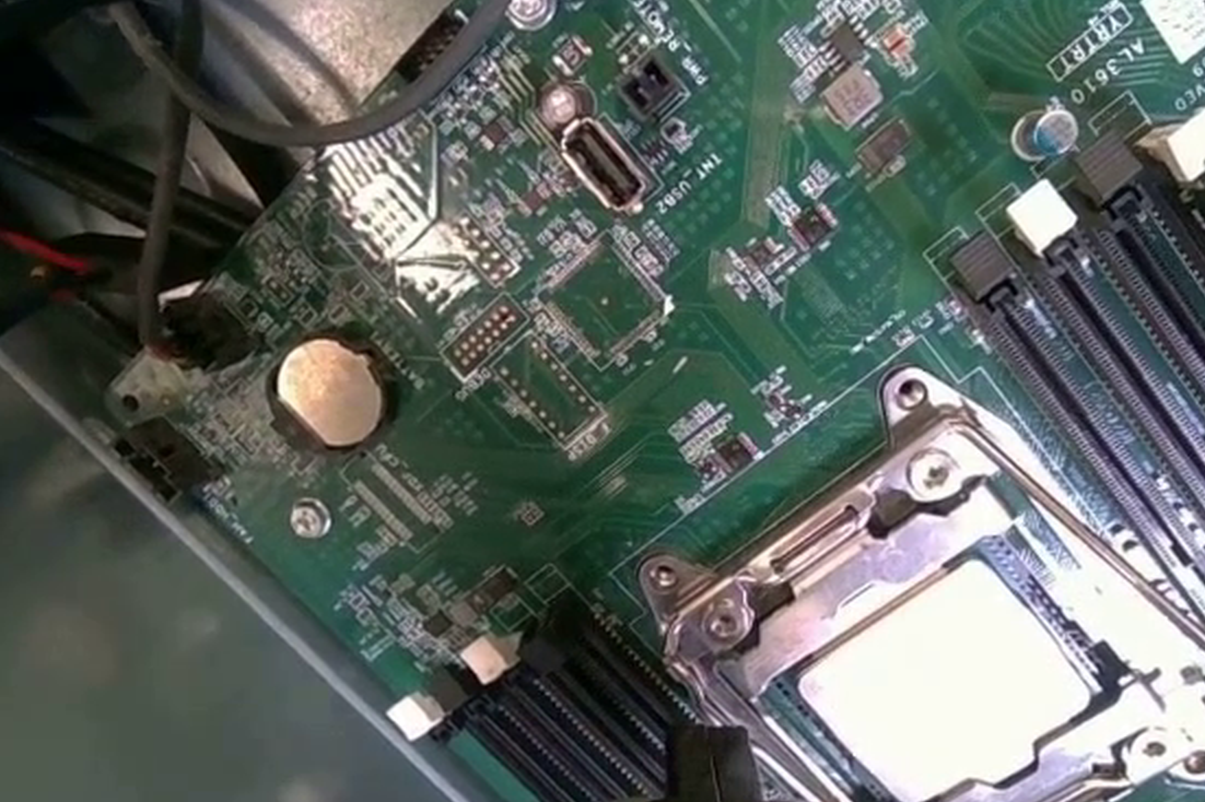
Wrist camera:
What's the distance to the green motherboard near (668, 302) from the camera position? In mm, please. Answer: It's about 148 mm away.
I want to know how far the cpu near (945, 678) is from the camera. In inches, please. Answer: The depth is 6.2 in.
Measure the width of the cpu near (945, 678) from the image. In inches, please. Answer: I'd put it at 1.7 in.
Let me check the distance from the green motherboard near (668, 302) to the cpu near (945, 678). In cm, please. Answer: Straight line: 8.5 cm.
